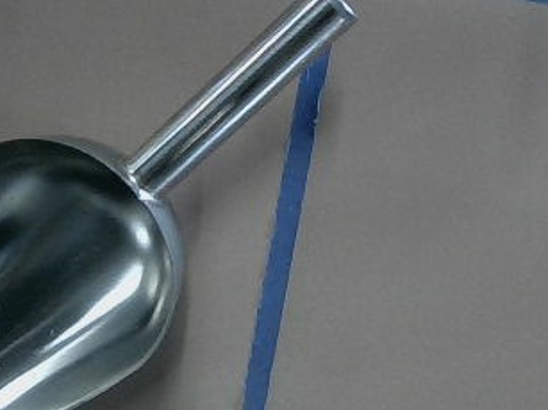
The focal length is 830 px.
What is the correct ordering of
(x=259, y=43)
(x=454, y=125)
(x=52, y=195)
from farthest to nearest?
(x=454, y=125), (x=52, y=195), (x=259, y=43)

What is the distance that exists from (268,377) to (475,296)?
9.0 cm

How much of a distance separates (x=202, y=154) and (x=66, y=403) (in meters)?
0.11

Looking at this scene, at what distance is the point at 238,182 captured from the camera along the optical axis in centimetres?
32.9

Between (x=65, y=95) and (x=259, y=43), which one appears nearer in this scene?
(x=259, y=43)

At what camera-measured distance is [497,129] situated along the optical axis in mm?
320

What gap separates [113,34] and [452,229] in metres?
0.15

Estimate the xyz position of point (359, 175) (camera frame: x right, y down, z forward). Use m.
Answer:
(0.034, -0.012, 0.325)

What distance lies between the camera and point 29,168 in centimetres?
29.5

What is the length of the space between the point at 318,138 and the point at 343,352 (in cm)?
8.7

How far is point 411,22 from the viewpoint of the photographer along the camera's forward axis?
1.040ft

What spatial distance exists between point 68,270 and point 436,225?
14.3cm

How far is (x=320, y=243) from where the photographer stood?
330 millimetres

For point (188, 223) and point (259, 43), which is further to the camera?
point (188, 223)

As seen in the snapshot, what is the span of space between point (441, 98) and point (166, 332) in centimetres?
14.5

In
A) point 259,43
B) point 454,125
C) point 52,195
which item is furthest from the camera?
point 454,125

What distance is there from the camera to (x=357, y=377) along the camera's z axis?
1.100 feet

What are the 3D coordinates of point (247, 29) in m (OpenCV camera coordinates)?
(-0.010, -0.069, 0.321)

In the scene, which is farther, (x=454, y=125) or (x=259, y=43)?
(x=454, y=125)

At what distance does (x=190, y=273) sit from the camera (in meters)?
0.33

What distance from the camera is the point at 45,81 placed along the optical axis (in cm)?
32.8

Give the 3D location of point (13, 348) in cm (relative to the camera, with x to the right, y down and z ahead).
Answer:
(-10.0, 5.5, 31.8)

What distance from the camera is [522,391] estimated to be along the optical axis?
332mm
